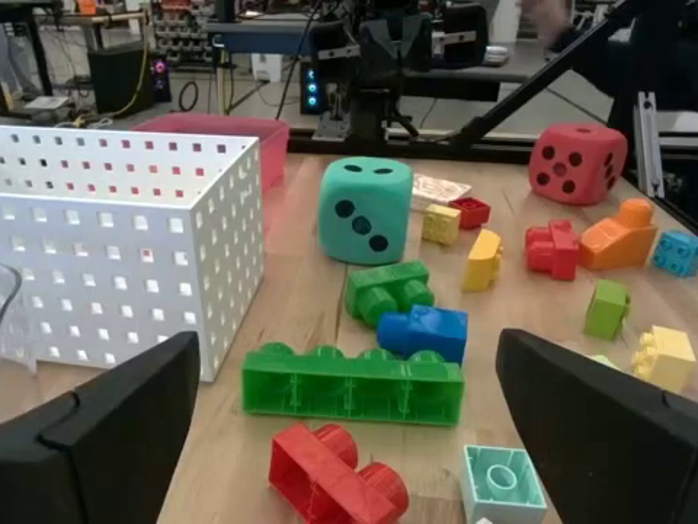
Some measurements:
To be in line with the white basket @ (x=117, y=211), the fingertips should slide 11.1 centimetres left.
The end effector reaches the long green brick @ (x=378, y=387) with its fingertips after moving 3.0 centimetres right, 10.4 centimetres down and 13.7 centimetres forward.
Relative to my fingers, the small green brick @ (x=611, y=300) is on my right.
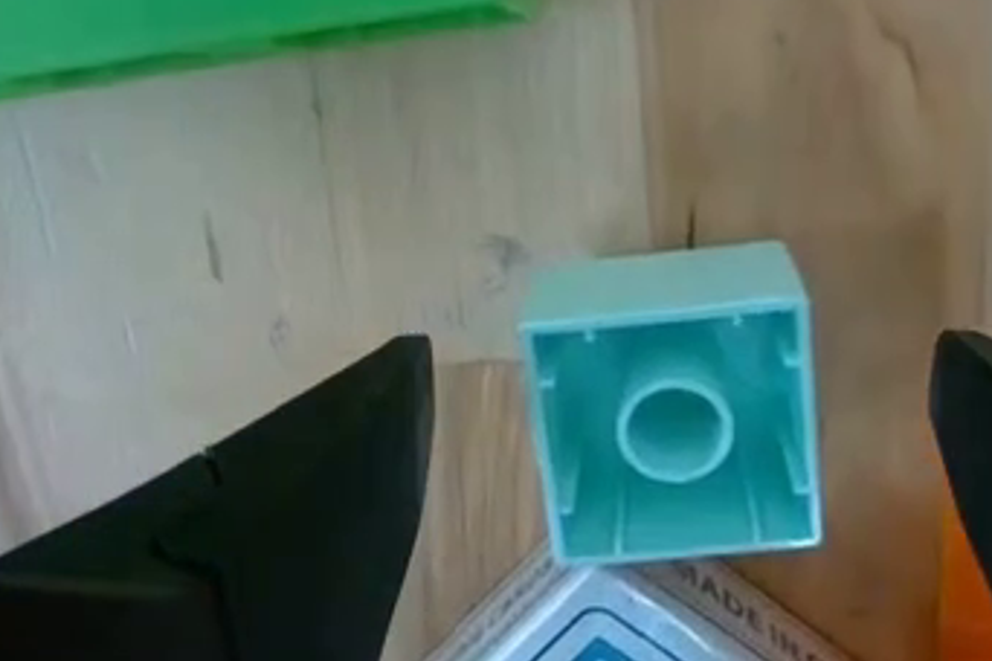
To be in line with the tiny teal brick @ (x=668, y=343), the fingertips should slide 0.3 centimetres left.
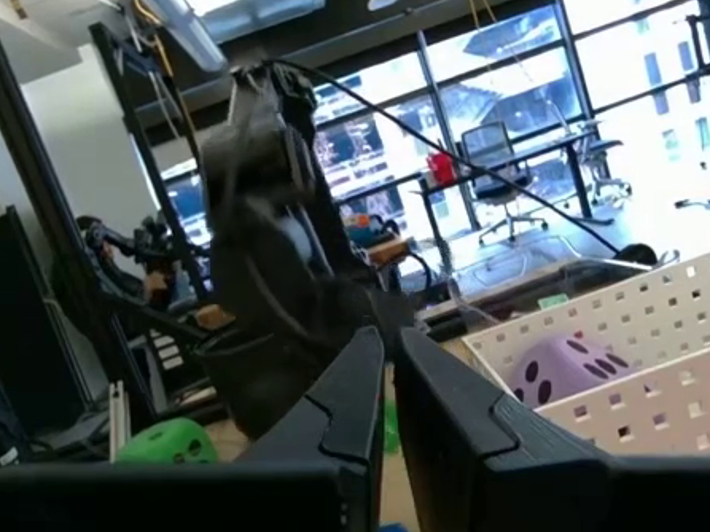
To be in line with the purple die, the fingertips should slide 13.5 centimetres right.
